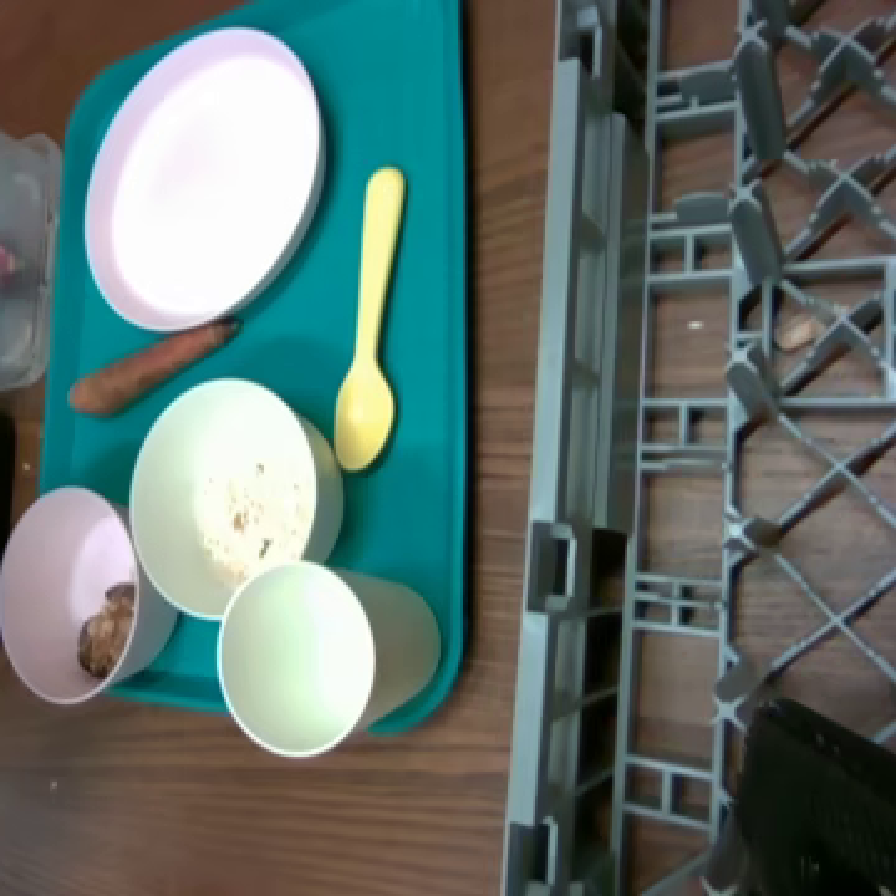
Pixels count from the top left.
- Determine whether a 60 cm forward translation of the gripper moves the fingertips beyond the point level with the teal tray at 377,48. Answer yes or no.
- Yes.
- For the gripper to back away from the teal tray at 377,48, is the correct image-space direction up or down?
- Down.
